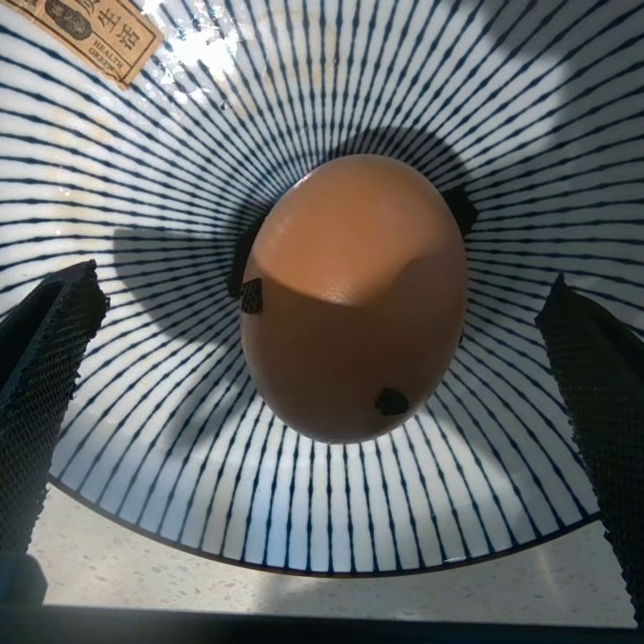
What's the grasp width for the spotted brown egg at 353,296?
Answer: 4.1 cm
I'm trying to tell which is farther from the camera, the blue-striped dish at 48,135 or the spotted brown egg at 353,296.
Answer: The blue-striped dish
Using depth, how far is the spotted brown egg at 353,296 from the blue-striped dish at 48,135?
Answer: 7.4 cm
